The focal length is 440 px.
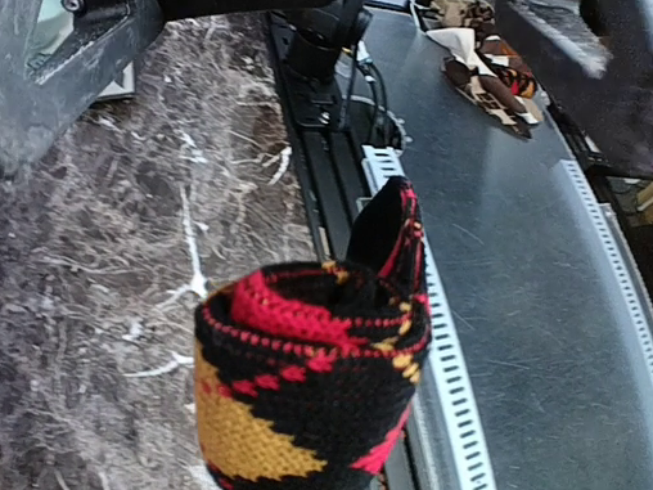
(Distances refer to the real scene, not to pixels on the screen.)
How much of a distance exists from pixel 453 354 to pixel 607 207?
43.9 cm

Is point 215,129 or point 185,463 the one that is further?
point 215,129

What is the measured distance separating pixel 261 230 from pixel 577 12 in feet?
1.154

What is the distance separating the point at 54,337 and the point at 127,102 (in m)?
0.267

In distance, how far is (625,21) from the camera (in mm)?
45

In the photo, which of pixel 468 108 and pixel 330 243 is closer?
pixel 330 243

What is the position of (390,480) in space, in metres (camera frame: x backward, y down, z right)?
(-0.338, 0.199, 0.057)

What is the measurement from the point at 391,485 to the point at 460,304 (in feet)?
0.639

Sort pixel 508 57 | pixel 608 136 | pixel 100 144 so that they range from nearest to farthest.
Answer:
1. pixel 608 136
2. pixel 100 144
3. pixel 508 57

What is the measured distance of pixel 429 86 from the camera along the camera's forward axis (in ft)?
1.990

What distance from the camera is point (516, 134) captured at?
625 millimetres

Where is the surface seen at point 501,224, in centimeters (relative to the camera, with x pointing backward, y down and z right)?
(-51.7, -2.4, 21.7)

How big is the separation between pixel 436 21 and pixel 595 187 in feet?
1.301

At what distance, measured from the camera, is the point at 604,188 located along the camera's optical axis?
2.143 feet

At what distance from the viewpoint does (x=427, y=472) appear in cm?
34.8

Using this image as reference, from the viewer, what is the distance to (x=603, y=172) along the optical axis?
2.190ft

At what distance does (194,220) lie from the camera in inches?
15.49

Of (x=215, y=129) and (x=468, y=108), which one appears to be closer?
(x=215, y=129)

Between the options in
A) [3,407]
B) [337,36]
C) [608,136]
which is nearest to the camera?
[608,136]

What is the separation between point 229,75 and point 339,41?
0.146m

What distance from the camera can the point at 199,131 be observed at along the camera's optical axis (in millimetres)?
443

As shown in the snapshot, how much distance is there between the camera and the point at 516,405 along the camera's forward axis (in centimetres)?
40.6

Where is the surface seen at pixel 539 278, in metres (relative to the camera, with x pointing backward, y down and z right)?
(-0.497, 0.041, 0.260)
